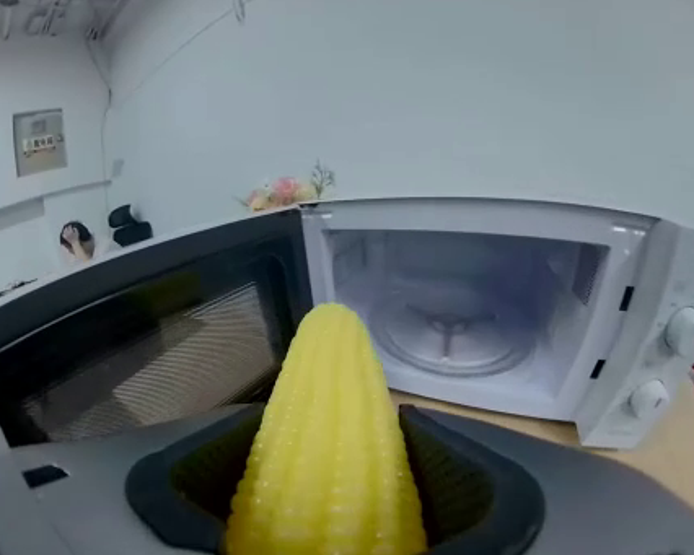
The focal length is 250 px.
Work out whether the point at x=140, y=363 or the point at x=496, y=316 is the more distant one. The point at x=496, y=316
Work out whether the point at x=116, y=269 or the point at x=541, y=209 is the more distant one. The point at x=541, y=209
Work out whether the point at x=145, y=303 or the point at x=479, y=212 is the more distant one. The point at x=479, y=212
